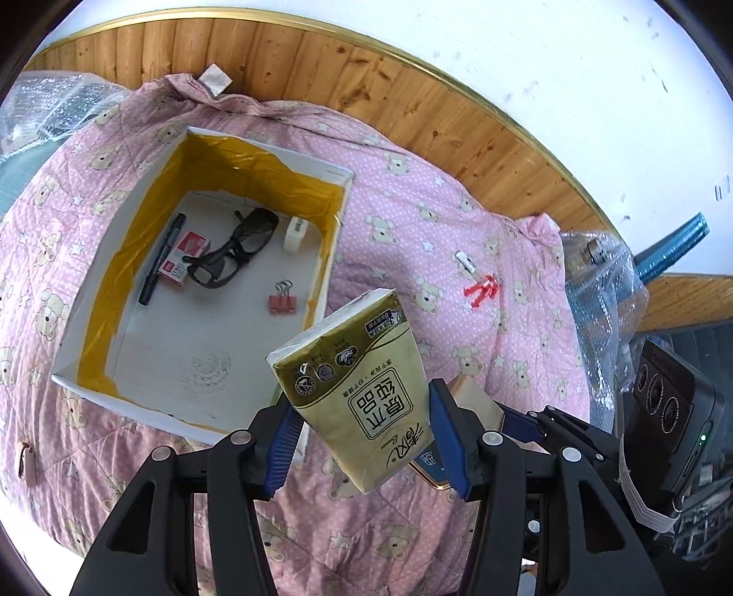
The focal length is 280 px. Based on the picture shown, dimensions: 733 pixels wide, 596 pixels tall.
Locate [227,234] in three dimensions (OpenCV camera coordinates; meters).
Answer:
(-0.187, -0.102, 0.337)

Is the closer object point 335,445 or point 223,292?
point 335,445

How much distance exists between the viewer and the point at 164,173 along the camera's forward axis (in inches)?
9.15

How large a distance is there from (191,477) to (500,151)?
2.145ft

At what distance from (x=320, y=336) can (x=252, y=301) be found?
0.263 metres

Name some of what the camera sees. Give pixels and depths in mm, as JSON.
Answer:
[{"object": "binder clip", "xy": [282, 298], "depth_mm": 336}, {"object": "gold tissue pack", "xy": [362, 394], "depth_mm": 99}, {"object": "white box", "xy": [197, 413], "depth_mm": 252}, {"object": "black marker", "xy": [161, 259], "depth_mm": 276}]

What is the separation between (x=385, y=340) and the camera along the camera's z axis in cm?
10.3

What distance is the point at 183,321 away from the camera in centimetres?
27.8

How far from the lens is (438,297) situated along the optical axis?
0.452 meters

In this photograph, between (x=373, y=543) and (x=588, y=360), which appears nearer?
(x=373, y=543)

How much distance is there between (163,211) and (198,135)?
0.104 metres

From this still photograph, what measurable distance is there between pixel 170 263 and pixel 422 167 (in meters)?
0.475

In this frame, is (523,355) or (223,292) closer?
(223,292)

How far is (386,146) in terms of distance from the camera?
48.7cm

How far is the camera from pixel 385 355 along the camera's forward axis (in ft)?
0.338

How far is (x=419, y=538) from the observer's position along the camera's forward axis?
288 millimetres

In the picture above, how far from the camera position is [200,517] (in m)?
0.204

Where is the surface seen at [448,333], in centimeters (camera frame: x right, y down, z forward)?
(13.0, 3.6, 43.3)
